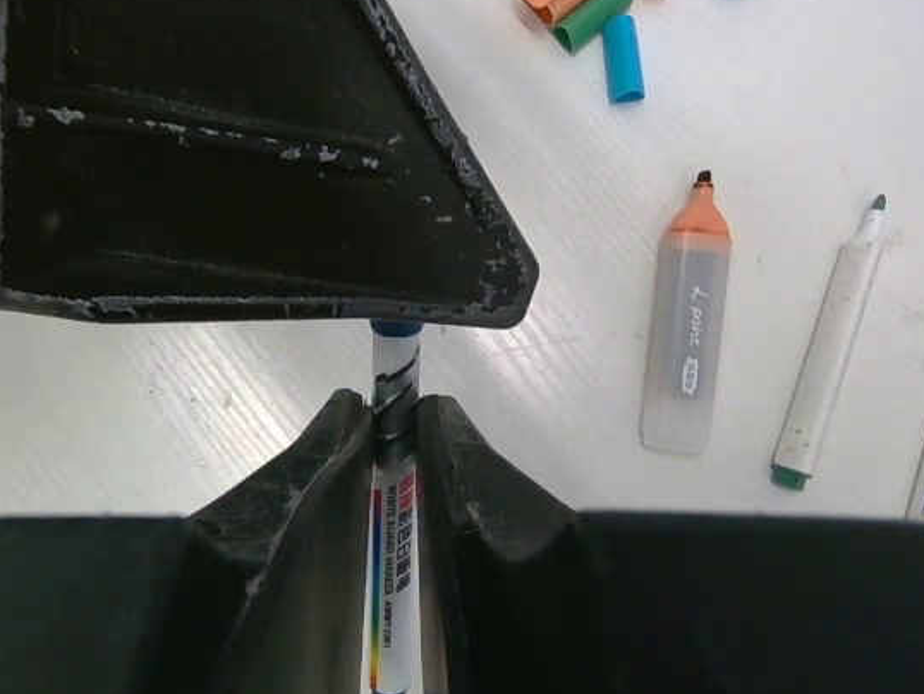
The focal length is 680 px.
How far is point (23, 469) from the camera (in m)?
0.269
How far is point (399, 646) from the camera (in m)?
0.168
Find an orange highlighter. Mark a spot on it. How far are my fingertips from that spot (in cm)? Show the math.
Where the fingertips would meet: pixel (394, 410), depth ~ 14.9 cm
Orange highlighter: pixel (694, 255), depth ~ 23.8 cm
Forward = object depth - fingertip depth = 23.8 - 14.9 = 8.9 cm
Right of the fingertips ~ 10.5 cm
Down from the fingertips ~ -4.4 cm
Total distance = sqrt(forward**2 + right**2 + down**2) = sqrt(8.9**2 + 10.5**2 + (-4.4)**2) = 14.5 cm
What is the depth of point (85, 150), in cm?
8.0
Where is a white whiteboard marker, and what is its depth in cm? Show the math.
Position in the image: (859, 258)
Edges: (786, 487), (878, 197)
Apparent size = sqrt((878 - 786)**2 + (487 - 197)**2) = 304 px
Actual size ~ 11.0 cm
Depth = focal length * actual size / apparent size = 680 * 11.0 / 304 = 24.6 cm
